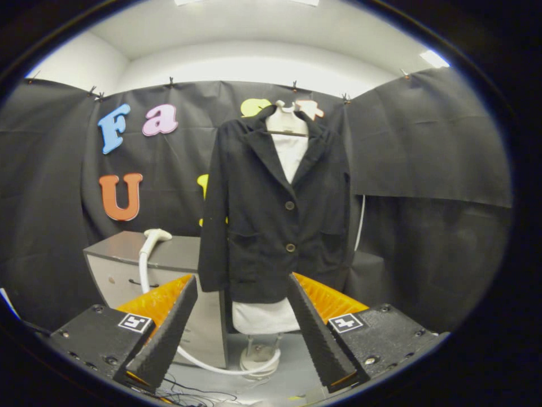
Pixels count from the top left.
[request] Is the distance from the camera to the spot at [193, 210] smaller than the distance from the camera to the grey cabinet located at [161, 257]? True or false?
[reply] False
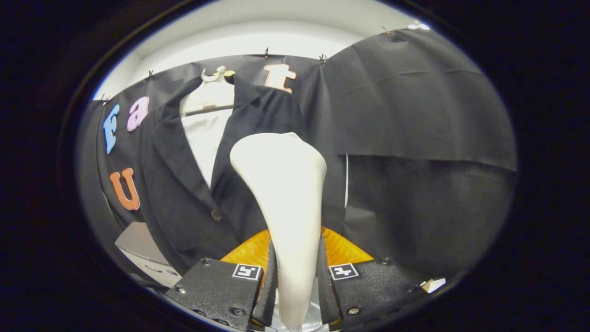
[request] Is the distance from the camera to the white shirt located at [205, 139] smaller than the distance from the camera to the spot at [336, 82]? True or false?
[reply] True
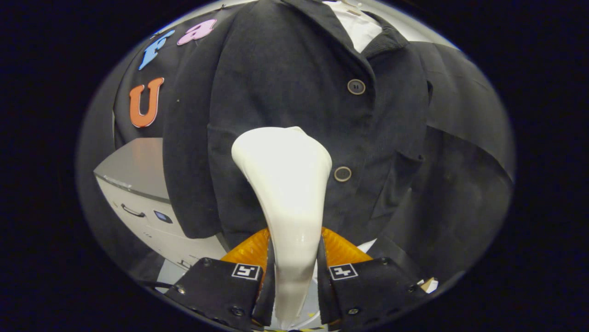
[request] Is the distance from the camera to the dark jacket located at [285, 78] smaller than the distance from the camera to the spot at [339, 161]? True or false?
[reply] True
